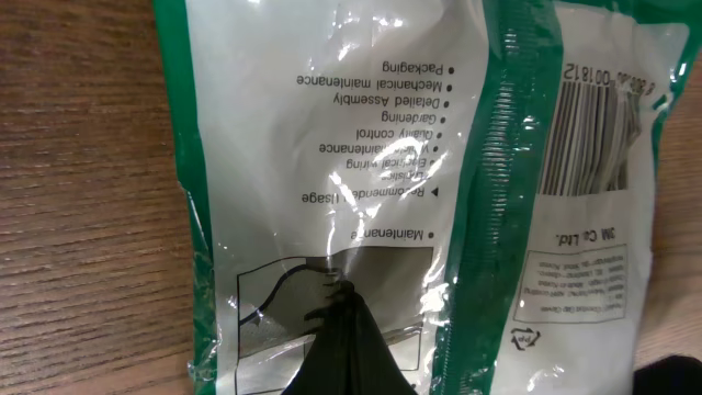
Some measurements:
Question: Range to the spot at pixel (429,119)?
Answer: Approx. 9.0 centimetres

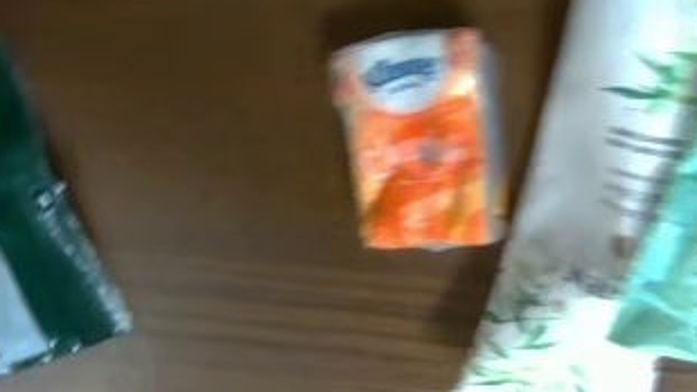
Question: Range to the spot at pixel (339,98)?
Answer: Approx. 26.6 centimetres

